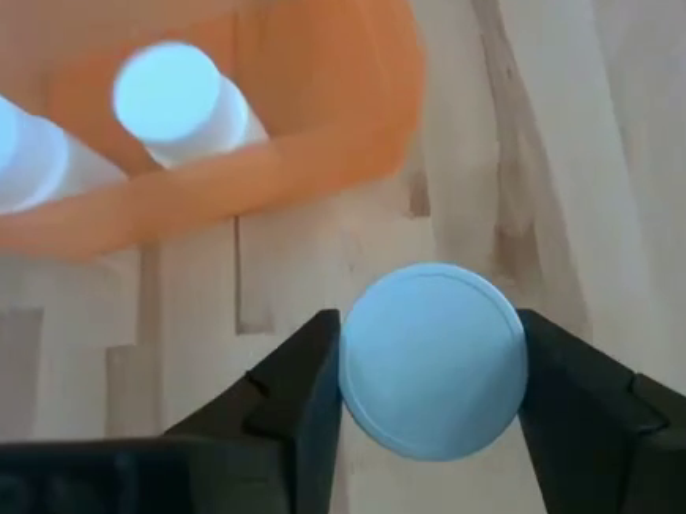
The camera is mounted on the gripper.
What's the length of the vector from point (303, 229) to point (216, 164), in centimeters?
Measured point to point, point (303, 229) and point (216, 164) are 6.5 cm apart.
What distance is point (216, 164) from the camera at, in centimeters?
Seen from the camera, point (216, 164) lies at a depth of 17.2 cm.
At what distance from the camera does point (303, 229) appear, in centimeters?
From where the picture was taken, point (303, 229) is about 23.0 cm away.
